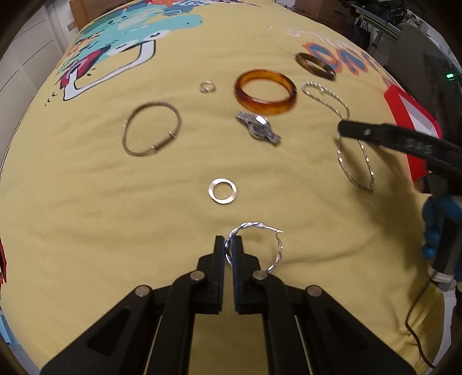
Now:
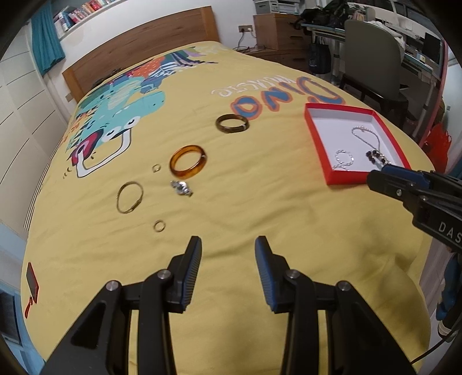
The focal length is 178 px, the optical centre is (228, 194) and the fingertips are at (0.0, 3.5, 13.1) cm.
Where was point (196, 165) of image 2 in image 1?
[284, 100]
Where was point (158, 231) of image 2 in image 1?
[223, 204]
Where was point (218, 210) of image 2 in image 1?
[331, 182]
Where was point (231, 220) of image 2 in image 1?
[348, 203]
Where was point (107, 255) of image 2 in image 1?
[100, 236]
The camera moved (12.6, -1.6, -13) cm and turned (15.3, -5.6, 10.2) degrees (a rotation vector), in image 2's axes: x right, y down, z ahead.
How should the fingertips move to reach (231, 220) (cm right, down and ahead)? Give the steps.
In image 1: (348, 203)
Lens distortion: too large to triangulate
Depth by eye ≈ 25.6 cm
Right of the camera = (x - centre x) × depth / focal length = (231 - 228) × 25.6 / 178 = 0.4 cm
Down from the camera = (y - centre y) × depth / focal length = (220 - 194) × 25.6 / 178 = 3.7 cm
From the fingertips = (right, down, depth) - fingertips = (0.4, 3.7, 25.6) - (0.0, 3.5, 13.1) = (0.4, 0.2, 12.5) cm
Is that point where the fingertips would close? no
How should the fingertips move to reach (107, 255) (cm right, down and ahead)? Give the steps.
In image 1: (100, 236)
Lens distortion: too large to triangulate
Depth by eye ≈ 25.6 cm
Right of the camera ≈ -22.3 cm
Down from the camera ≈ 11.1 cm
From the fingertips = (right, down, depth) - fingertips = (-22.3, 11.1, 25.6) - (0.0, 3.5, 13.1) = (-22.3, 7.6, 12.5) cm
Is that point where the fingertips would close? no
